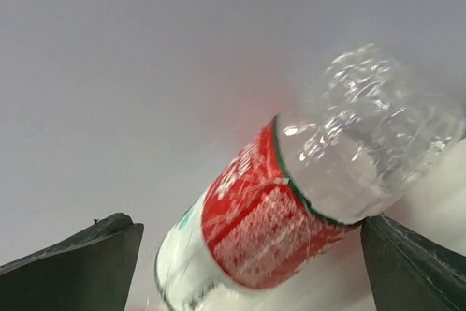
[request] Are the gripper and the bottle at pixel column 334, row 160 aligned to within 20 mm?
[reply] no
